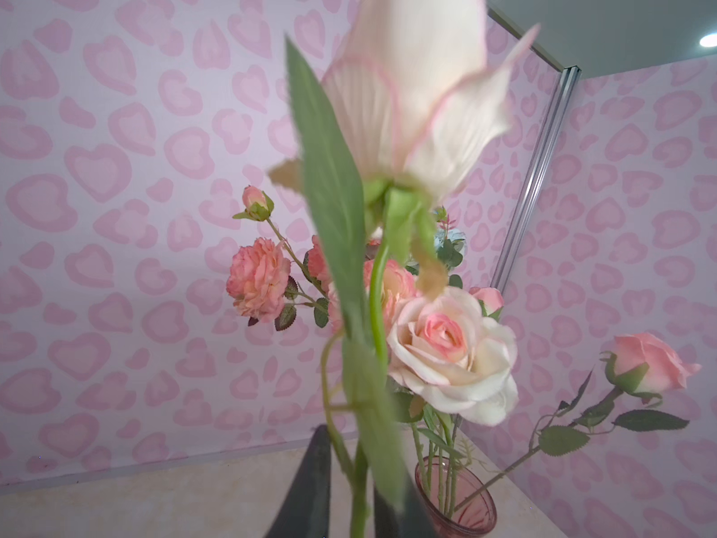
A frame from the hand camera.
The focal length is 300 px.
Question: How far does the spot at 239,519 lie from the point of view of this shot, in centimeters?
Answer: 47.9 cm from the camera.

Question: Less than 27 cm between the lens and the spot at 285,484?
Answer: Nope.

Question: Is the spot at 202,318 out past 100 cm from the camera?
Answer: Nope.

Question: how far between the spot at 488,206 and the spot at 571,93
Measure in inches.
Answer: I'd say 13.0 in.

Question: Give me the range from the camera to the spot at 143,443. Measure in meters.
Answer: 0.528 m from the camera.

